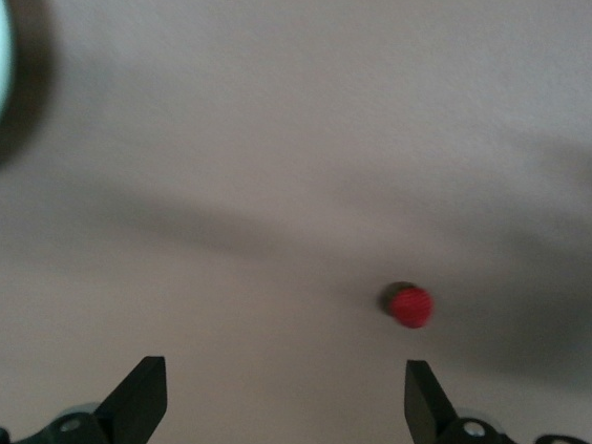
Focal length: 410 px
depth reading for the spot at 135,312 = 32.1 cm.
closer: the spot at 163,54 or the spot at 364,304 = The spot at 163,54.
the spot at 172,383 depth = 33.8 cm.
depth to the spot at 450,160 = 28.3 cm.
